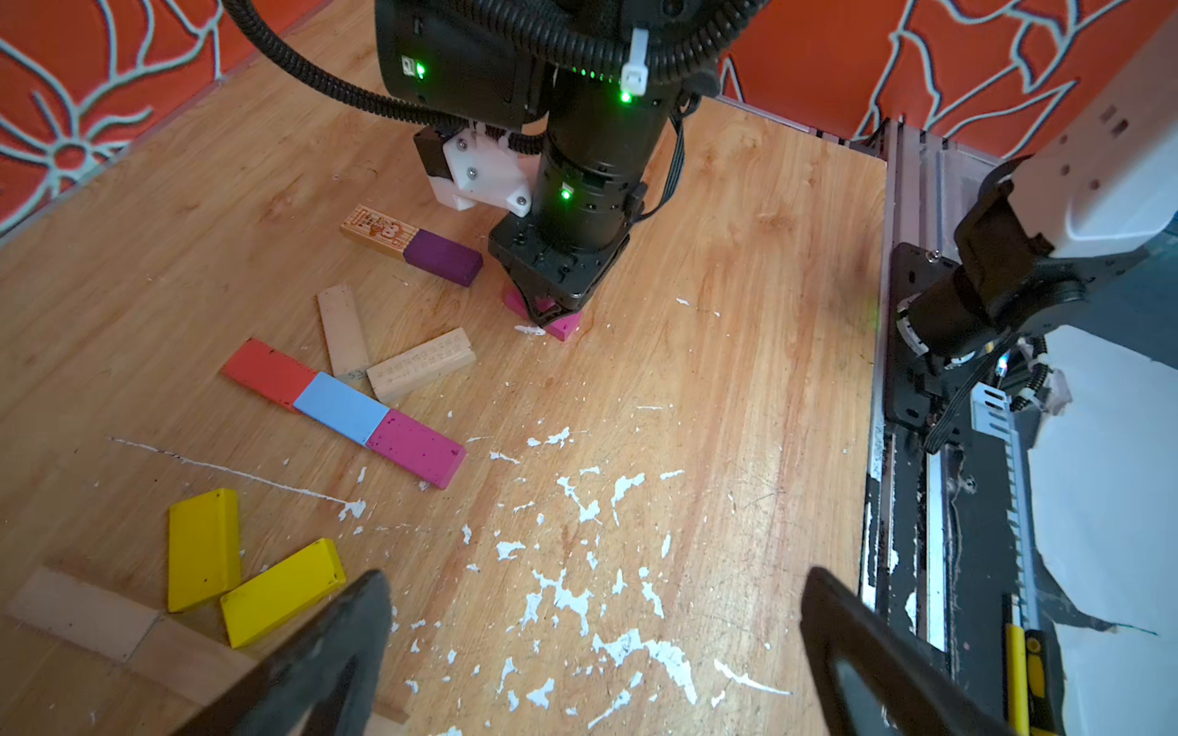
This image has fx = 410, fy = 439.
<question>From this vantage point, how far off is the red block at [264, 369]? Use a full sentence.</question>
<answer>From where the picture was taken, the red block at [264, 369] is about 11.7 in away.</answer>
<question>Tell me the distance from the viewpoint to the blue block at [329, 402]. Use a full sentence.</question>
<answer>Measured from the camera, the blue block at [329, 402] is 11.5 in away.</answer>
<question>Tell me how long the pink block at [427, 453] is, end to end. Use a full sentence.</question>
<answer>The estimate for the length of the pink block at [427, 453] is 2.5 in.</answer>
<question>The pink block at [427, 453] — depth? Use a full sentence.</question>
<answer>The pink block at [427, 453] has a depth from the camera of 11.2 in.</answer>
